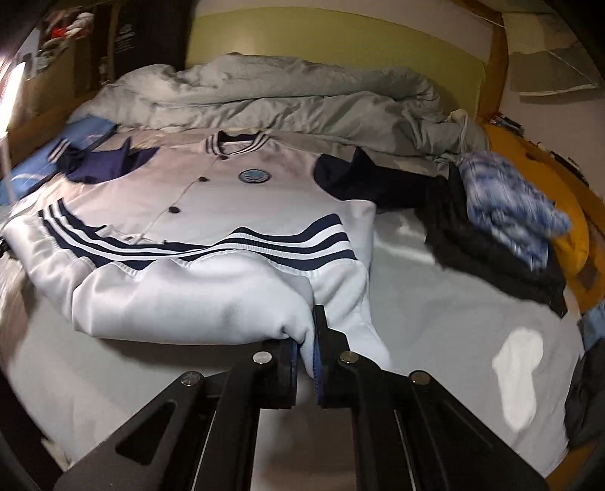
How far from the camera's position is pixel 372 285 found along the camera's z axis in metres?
0.253

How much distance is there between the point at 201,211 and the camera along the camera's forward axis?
312 millimetres

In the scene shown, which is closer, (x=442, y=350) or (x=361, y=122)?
(x=442, y=350)

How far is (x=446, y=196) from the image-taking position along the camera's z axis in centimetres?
30.7

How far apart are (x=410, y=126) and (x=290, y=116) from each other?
39.1cm

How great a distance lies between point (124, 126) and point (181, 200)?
817 millimetres

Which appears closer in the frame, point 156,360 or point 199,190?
point 156,360

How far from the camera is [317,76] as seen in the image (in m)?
0.578

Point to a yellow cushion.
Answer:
(573,253)

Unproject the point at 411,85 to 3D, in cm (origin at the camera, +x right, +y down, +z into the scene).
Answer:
(43.1, -65.6, 66.0)

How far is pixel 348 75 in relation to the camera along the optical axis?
0.590 metres

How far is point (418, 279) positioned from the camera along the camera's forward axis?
26.3cm

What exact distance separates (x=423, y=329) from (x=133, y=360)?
28.1 centimetres

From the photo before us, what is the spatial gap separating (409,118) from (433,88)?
33.1cm

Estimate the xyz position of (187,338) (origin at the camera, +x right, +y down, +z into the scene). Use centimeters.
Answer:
(-6.4, 4.9, 11.4)

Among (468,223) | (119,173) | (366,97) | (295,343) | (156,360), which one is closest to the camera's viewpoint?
(295,343)

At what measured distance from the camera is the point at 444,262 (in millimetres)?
282

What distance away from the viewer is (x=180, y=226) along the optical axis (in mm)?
284
